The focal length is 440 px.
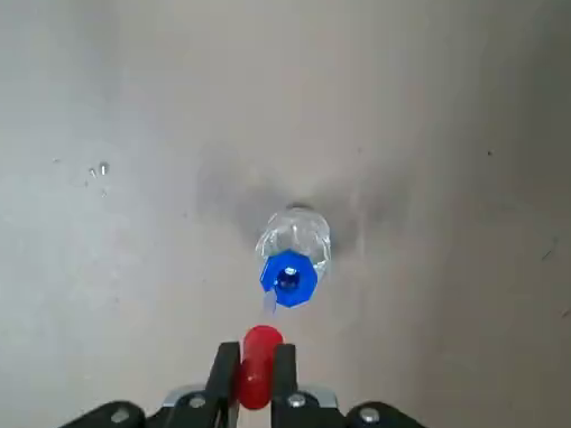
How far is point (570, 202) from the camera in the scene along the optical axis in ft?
1.145

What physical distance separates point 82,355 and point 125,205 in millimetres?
160

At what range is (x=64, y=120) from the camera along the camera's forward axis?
37.3 centimetres

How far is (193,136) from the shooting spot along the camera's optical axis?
366mm

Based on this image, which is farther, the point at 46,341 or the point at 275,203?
the point at 46,341

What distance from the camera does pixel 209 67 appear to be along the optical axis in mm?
353

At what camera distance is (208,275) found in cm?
39.1

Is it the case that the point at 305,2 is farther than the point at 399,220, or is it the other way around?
the point at 399,220

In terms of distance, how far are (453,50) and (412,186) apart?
4.30 inches

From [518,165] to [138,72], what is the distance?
1.048ft

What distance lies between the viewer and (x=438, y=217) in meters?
0.362

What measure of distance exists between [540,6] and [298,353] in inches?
13.51

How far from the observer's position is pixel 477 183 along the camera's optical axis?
0.353m

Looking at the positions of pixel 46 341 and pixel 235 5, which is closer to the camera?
pixel 235 5

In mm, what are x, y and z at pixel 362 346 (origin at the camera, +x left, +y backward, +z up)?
(-70, -391, -120)

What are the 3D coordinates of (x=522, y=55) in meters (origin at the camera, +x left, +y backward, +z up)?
(-0.181, -0.330, 0.121)

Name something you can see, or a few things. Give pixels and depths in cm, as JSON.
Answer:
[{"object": "red dropper bulb", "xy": [258, 361], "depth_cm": 14.4}]

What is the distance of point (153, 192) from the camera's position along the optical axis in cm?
37.9
